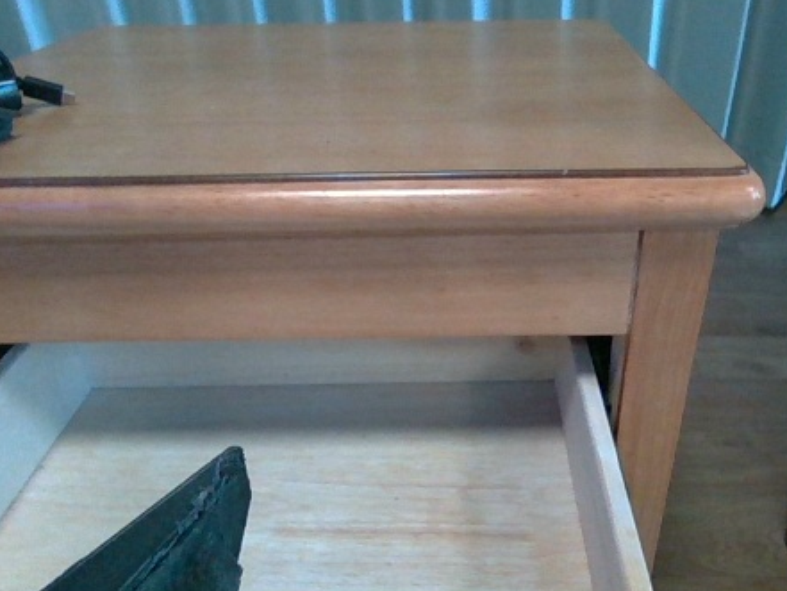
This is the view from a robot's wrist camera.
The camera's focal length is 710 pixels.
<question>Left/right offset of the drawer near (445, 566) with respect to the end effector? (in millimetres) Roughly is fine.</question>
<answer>Left 21mm.</answer>
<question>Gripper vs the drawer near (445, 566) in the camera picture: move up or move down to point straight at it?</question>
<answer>Down.</answer>
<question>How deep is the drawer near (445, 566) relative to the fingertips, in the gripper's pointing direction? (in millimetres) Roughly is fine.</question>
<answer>178mm.</answer>
